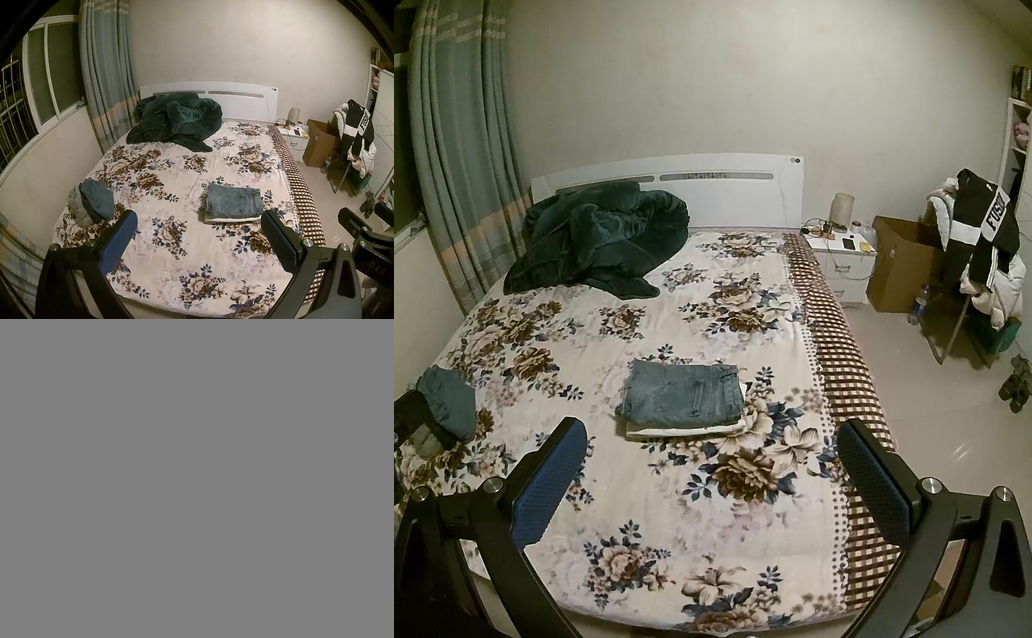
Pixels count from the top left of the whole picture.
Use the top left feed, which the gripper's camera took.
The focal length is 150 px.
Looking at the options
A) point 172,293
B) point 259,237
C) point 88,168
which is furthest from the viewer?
point 88,168

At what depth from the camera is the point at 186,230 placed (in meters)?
0.792

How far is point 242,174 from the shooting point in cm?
112.2

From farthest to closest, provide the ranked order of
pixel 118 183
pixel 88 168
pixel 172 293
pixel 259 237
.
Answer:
pixel 88 168, pixel 118 183, pixel 259 237, pixel 172 293

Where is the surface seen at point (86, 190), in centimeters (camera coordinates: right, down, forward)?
(-73.9, 15.9, 78.9)

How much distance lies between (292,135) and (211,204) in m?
1.608

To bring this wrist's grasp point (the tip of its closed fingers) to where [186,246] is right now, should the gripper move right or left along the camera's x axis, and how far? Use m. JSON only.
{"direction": "left", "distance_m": 0.062}

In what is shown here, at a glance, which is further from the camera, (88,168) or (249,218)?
(88,168)

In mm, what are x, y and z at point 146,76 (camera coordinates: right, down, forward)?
(-764, -1327, 1862)

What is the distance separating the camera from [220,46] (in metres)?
1.458

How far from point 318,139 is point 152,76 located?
255.1 centimetres

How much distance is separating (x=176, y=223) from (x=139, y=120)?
1810 mm

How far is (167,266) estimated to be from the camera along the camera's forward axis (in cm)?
63.9

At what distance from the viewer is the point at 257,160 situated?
4.093 feet

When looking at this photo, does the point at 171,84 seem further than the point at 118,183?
Yes

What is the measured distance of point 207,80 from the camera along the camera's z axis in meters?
1.797

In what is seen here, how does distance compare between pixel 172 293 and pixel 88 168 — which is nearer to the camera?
pixel 172 293

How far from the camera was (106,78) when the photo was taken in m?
1.294

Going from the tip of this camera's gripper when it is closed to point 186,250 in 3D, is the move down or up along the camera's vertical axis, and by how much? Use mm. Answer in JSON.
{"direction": "down", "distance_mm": 408}

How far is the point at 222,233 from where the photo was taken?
0.767 m

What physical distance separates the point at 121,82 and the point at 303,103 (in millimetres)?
2609

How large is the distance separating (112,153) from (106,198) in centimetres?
67.4

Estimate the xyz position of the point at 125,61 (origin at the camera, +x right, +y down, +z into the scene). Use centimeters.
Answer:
(-99.9, -146.3, 153.1)

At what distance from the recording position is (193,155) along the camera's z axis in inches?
52.13

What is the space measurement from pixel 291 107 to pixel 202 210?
6.499 feet

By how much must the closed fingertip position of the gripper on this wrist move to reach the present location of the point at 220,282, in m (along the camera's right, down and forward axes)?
(0.113, 0.538, 0.445)

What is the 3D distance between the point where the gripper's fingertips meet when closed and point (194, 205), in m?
0.823
